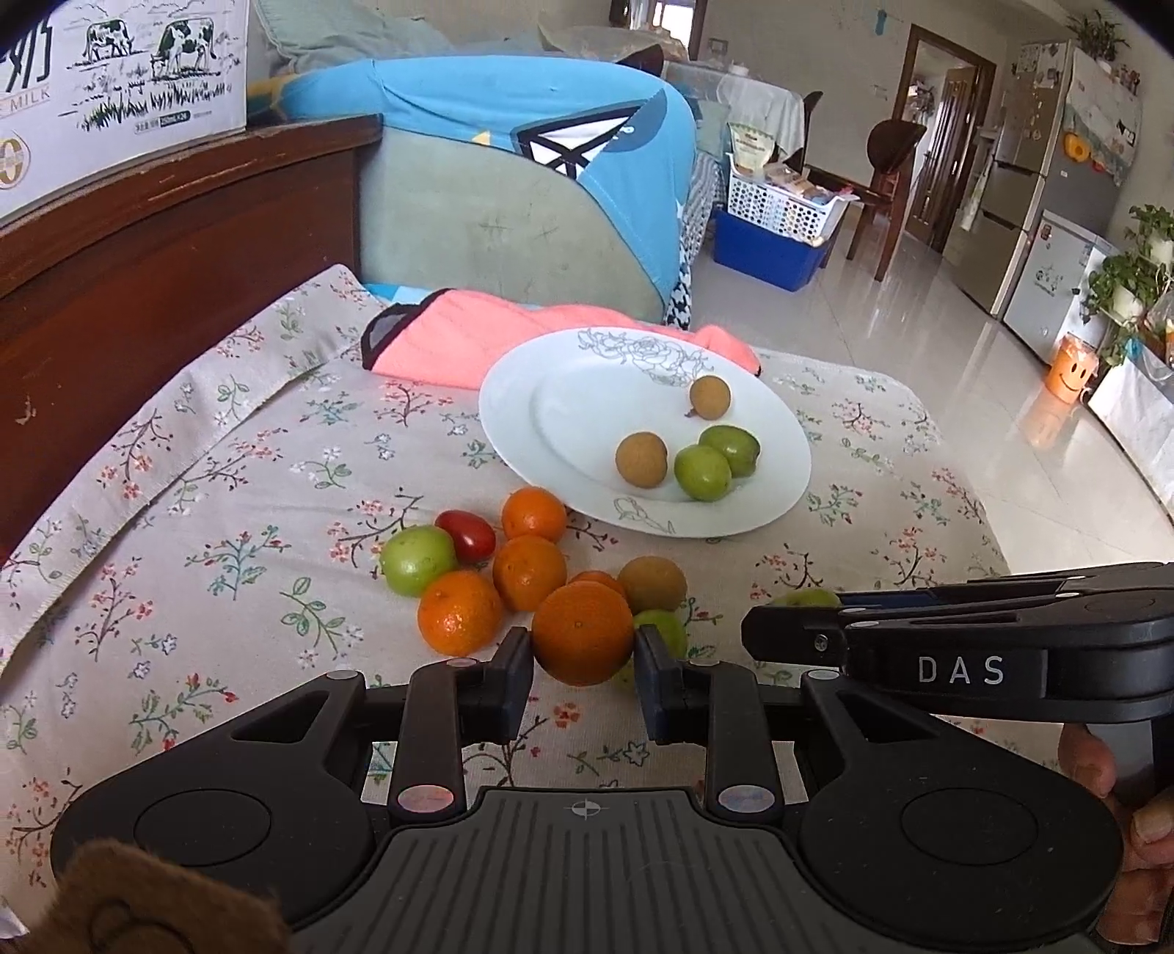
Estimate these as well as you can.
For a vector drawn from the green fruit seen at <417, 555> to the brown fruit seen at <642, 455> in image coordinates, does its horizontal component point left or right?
Right.
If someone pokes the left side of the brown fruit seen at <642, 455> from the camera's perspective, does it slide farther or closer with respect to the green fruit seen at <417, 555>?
Farther.
